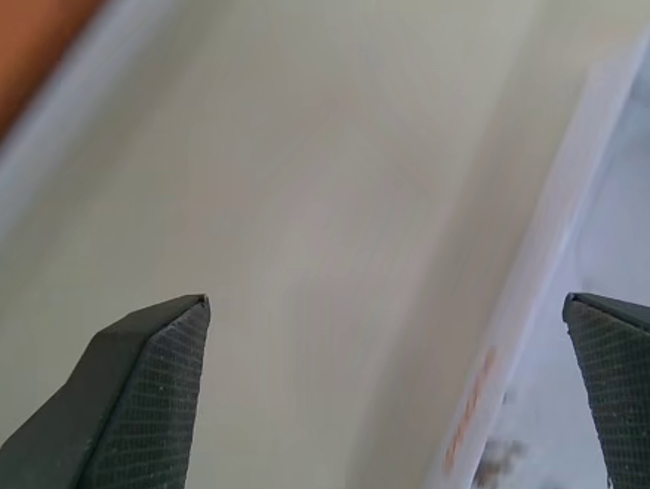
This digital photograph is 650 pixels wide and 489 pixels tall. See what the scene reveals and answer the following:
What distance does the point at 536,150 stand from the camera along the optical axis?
0.166m

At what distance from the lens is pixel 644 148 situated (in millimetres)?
164

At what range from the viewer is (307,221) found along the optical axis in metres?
0.155

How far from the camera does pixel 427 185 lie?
0.162 m

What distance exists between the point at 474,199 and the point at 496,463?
71mm

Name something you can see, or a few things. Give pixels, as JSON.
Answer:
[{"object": "lid wall", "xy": [523, 350]}]

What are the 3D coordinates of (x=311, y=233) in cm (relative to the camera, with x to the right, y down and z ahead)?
(-0.3, -0.3, 15.5)

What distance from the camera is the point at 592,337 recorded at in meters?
0.094

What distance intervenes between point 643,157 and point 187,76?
0.418 ft

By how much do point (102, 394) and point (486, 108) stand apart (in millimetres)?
135

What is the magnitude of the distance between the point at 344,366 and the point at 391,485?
33mm

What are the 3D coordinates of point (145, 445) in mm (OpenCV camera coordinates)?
(-22, 25, 71)

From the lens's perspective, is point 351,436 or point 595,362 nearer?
point 595,362

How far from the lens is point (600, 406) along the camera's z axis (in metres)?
0.090

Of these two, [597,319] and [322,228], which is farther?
[322,228]

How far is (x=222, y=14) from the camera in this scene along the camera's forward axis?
15.9 centimetres

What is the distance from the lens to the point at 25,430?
6.3cm
